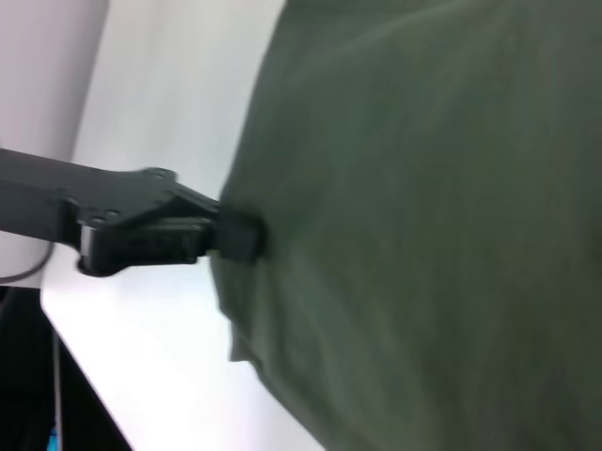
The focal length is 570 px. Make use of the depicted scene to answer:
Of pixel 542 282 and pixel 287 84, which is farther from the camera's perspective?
pixel 287 84

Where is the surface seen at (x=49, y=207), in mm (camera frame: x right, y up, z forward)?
(-117, 10, 262)

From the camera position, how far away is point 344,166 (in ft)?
0.904

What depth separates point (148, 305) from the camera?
47.6cm

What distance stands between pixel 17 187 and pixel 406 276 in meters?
0.178

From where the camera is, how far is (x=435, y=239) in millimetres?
236

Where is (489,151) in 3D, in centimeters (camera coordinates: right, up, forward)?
(7.2, 3.0, 22.4)

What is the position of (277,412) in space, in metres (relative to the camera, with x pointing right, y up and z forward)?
(-0.017, -0.107, 0.329)

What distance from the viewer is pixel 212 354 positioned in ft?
1.282

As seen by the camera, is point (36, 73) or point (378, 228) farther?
point (36, 73)

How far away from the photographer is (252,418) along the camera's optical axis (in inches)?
13.62

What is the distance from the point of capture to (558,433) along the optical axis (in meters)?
0.198

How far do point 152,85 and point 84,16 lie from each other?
26.7 centimetres

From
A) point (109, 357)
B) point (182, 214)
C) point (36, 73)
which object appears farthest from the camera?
point (36, 73)

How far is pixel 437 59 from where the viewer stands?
25.0cm

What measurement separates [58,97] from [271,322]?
56.5 centimetres

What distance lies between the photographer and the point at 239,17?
439 mm

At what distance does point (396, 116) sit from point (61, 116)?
0.601 meters

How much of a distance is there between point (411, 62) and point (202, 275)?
0.753 feet

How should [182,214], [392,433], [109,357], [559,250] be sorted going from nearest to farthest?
[559,250]
[392,433]
[182,214]
[109,357]

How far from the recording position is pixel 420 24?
26.1cm

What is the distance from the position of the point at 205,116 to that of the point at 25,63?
1.241 feet
